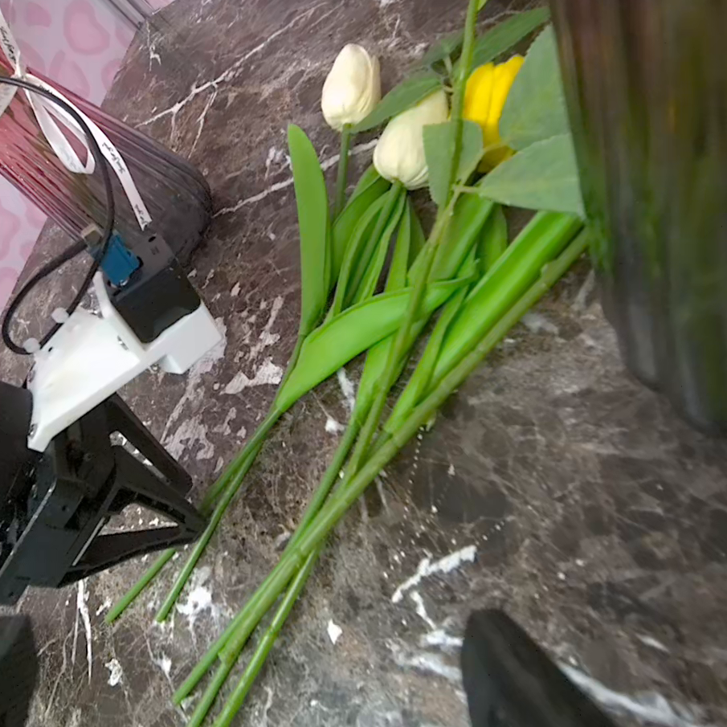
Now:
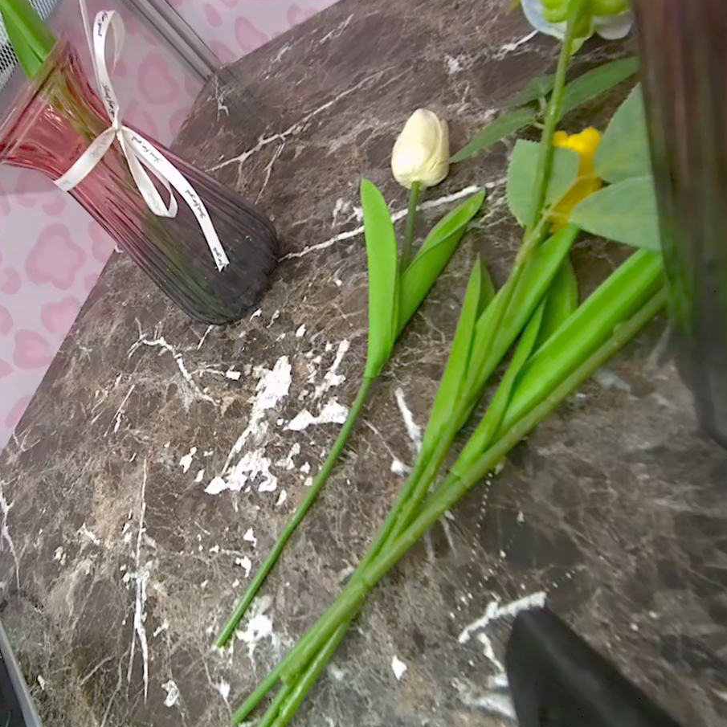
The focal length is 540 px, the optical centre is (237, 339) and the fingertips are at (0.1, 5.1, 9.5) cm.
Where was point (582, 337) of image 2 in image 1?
[510, 280]
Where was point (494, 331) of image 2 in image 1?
[425, 279]
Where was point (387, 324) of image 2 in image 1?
[319, 277]
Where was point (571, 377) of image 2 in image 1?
[500, 323]
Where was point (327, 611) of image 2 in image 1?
[265, 579]
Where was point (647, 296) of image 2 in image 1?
[573, 234]
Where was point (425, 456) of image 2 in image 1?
[359, 414]
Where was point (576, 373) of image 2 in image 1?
[504, 318]
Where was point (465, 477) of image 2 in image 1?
[398, 435]
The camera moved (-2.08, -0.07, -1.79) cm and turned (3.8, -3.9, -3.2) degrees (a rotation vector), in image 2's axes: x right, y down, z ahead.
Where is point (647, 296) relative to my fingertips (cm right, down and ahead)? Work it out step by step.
Match in image 1: (573, 234)
Lens distortion: small
Corrected for the turn = (573, 234) rotated by (-3.8, 3.9, 3.2) degrees = (627, 287)
Disparity in x = 627 - 647 = -20 px
Pixels from centre = 627 - 237 = 390 px
Depth = (focal length * move right - pixels from centre * move ahead) / disparity = (540 * (-2.08) - 390 * (-1.79)) / (-20) = (-1123.2 - (-698.1)) / (-20) = -425.1 / (-20) = 21.3 cm
Right of the camera = (x - centre x) * depth / focal length = (647 - 237) * 21.3 / 540 = 16.2 cm
Down from the camera = (y - centre y) * depth / focal length = (296 - 339) * 21.3 / 540 = -1.7 cm
From the fingertips = (right, down, depth) - fingertips = (16.2, -1.7, 21.3) - (0.1, 5.1, 9.5) = (16.1, -6.8, 11.8) cm
Between the fingers? no
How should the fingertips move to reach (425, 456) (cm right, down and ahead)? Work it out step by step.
Match in image 1: (359, 414)
Lens distortion: small
Corrected for the turn = (359, 414) rotated by (-3.8, 3.9, 3.2) degrees = (394, 461)
Disparity in x = 394 - 425 = -31 px
Pixels from centre = 394 - 237 = 157 px
Depth = (focal length * move right - pixels from centre * move ahead) / disparity = (540 * (-2.08) - 157 * (-1.79)) / (-31) = (-1123.2 - (-281.03)) / (-31) = -842.17 / (-31) = 27.2 cm
Right of the camera: about 9.4 cm
Down from the camera: about 5.5 cm
From the fingertips = (right, down, depth) - fingertips = (9.4, 5.5, 27.2) - (0.1, 5.1, 9.5) = (9.3, 0.4, 17.7) cm
Between the fingers? no
